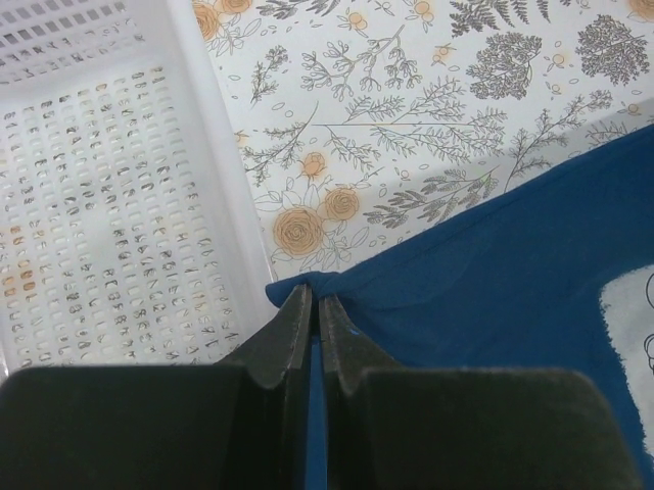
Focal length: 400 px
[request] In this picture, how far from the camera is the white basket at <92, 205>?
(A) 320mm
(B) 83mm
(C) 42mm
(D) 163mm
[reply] A
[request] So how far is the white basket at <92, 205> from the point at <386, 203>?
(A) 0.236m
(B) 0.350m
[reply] A
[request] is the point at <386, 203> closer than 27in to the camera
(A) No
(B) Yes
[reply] B
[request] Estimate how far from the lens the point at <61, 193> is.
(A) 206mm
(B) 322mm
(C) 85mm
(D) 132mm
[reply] B
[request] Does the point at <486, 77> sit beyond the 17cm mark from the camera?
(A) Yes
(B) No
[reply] A
